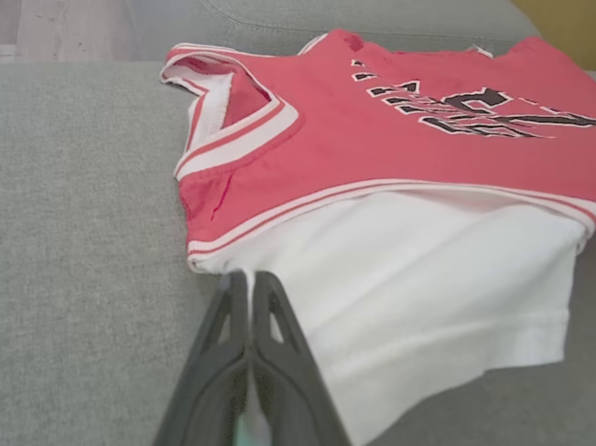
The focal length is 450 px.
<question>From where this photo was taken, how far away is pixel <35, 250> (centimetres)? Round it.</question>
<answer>About 18 cm</answer>
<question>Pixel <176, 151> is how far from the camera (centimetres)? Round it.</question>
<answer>About 25 cm</answer>
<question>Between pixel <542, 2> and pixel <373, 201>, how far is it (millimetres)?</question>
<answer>About 793 mm</answer>
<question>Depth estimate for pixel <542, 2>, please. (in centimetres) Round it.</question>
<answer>About 78 cm</answer>
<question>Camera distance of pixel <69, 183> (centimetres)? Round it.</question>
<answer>About 21 cm</answer>
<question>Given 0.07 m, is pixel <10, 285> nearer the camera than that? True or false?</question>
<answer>False</answer>
